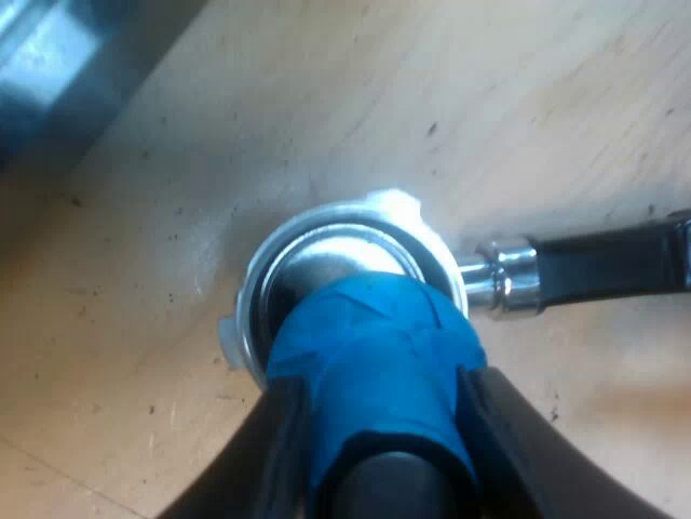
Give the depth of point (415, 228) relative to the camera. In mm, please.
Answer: around 167 mm
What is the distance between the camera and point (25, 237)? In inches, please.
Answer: around 7.1 in
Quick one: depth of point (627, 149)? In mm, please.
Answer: around 228 mm
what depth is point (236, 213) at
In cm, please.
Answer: around 19.5 cm
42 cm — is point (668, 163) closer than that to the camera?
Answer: yes
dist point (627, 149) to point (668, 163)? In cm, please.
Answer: around 1.7 cm
